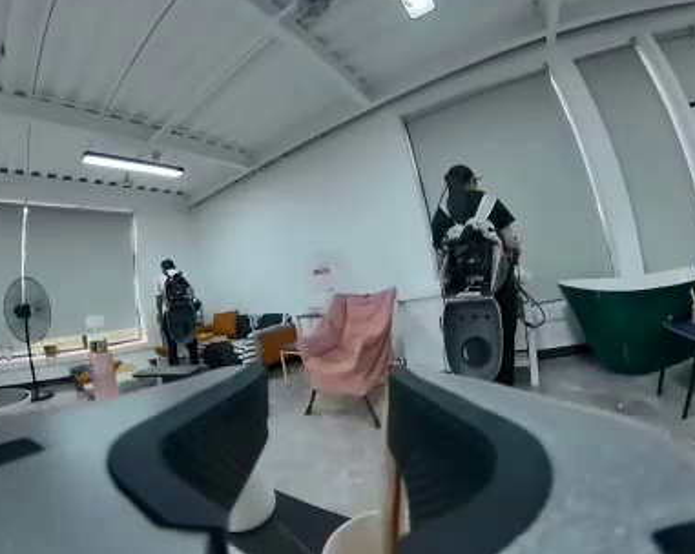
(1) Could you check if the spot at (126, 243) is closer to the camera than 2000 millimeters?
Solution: no
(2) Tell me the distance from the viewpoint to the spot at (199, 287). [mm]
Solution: 4553 millimeters
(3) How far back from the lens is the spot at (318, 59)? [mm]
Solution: 1748 millimeters
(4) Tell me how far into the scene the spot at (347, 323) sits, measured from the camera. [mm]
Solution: 2384 millimeters
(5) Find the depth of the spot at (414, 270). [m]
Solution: 2.731 meters
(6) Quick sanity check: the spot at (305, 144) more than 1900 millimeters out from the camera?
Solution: yes
